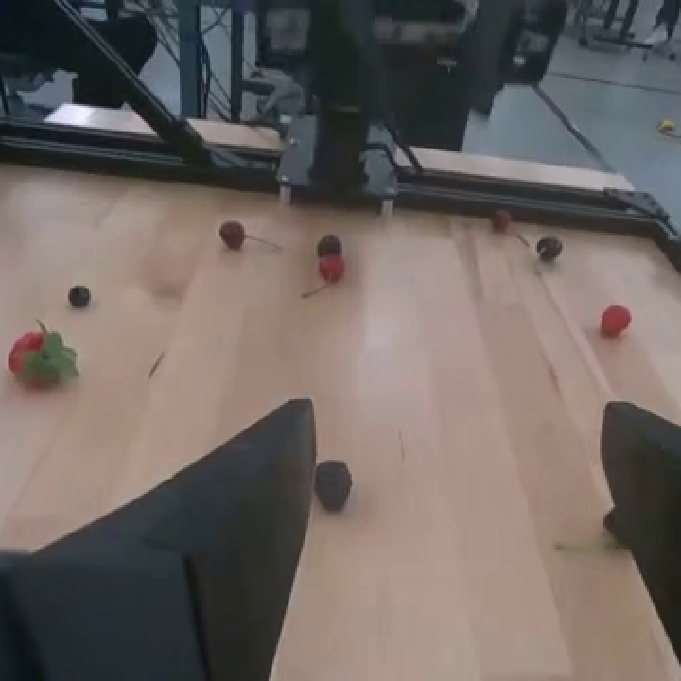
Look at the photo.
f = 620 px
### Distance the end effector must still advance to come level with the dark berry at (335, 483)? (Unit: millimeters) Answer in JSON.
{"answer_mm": 195}

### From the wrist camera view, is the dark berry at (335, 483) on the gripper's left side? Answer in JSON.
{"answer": true}

